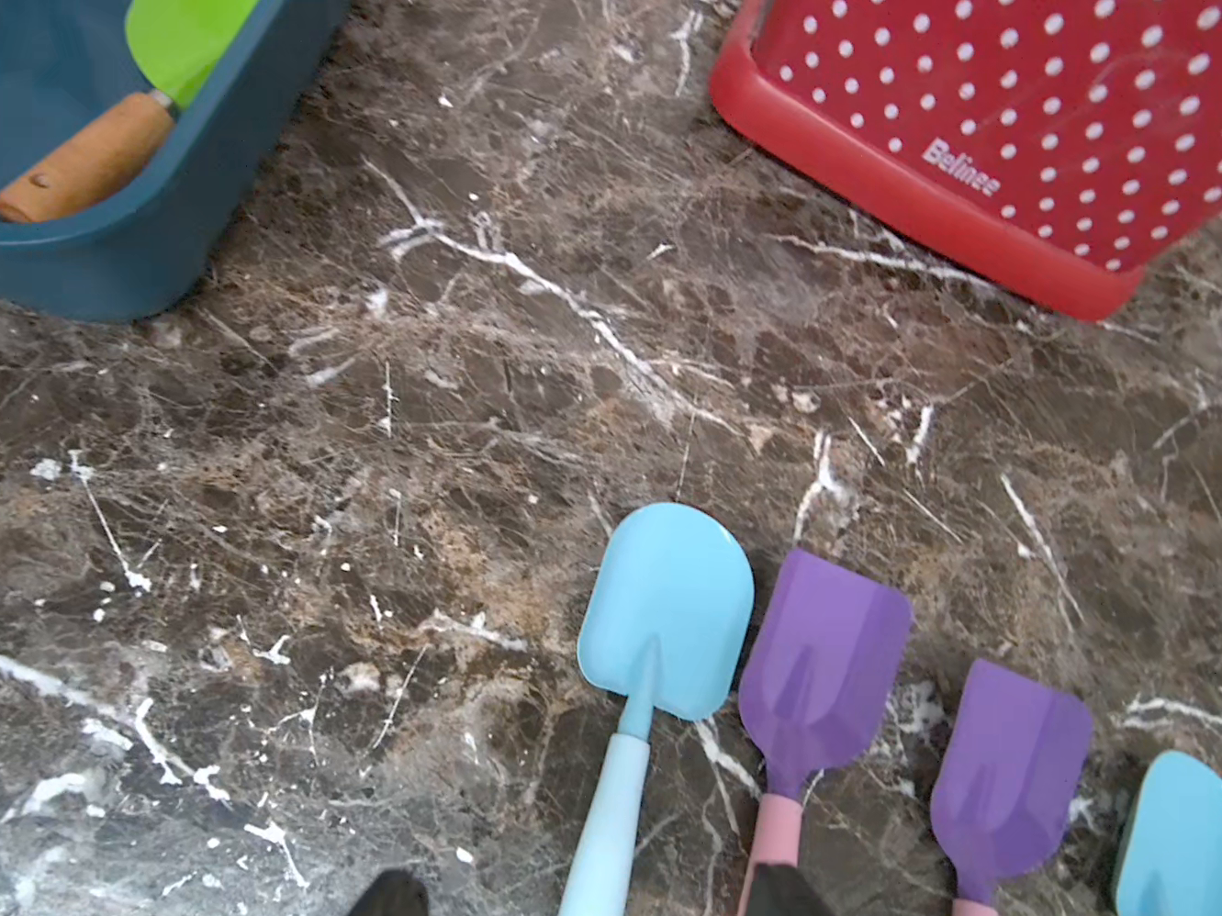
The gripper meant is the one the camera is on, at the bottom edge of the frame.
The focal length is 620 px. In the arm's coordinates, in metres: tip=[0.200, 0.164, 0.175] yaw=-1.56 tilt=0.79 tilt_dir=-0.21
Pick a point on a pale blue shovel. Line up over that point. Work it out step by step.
Pale blue shovel: pixel (1187, 862)
Where the gripper would land: (505, 807)
Offset right in the picture ≈ 0.328 m
Offset up in the picture ≈ -0.026 m
Picture right, in the arm's axes = (cos(yaw), sin(yaw)) = (cos(-1.56), sin(-1.56)) = (0.011, -1.000)
Picture up, in the arm's axes = (-sin(yaw), cos(yaw)) = (1.000, 0.011)
Move = offset right * picture right + offset up * picture up = 0.328 * (0.011, -1.000) + (-0.026) * (1.000, 0.011) = (-0.022, -0.328) m
Target = tip + move = (0.200, 0.164) + (-0.022, -0.328) = (0.178, -0.164) m
Distance to move = sqrt((-0.022)^2 + (-0.328)^2) = 0.329 m
Already lined up (within 0.02 m)? 0.329 >= 0.02, so no
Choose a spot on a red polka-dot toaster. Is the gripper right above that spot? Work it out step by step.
Red polka-dot toaster: pixel (1046, 135)
Where the gripper would land: (505, 807)
Offset right in the picture ≈ 0.244 m
Offset up in the picture ≈ 0.291 m
Picture right, in the arm's axes = (cos(yaw), sin(yaw)) = (cos(-1.56), sin(-1.56)) = (0.011, -1.000)
Picture up, in the arm's axes = (-sin(yaw), cos(yaw)) = (1.000, 0.011)
Move = offset right * picture right + offset up * picture up = 0.244 * (0.011, -1.000) + 0.291 * (1.000, 0.011) = (0.294, -0.241) m
Target = tip + move = (0.200, 0.164) + (0.294, -0.241) = (0.494, -0.077) m
Distance to move = sqrt(0.294^2 + (-0.241)^2) = 0.380 m
Lined up (within 0.02 m)? 0.380 >= 0.02, so no
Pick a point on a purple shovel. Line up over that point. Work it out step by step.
Purple shovel: pixel (820, 675)
Where the gripper would land: (505, 807)
Offset right in the picture ≈ 0.137 m
Offset up in the picture ≈ 0.052 m
Picture right, in the arm's axes = (cos(yaw), sin(yaw)) = (cos(-1.56), sin(-1.56)) = (0.011, -1.000)
Picture up, in the arm's axes = (-sin(yaw), cos(yaw)) = (1.000, 0.011)
Move = offset right * picture right + offset up * picture up = 0.137 * (0.011, -1.000) + 0.052 * (1.000, 0.011) = (0.054, -0.136) m
Target = tip + move = (0.200, 0.164) + (0.054, -0.136) = (0.254, 0.028) m
Distance to move = sqrt(0.054^2 + (-0.136)^2) = 0.146 m
Already lined up (within 0.02 m)? 0.146 >= 0.02, so no
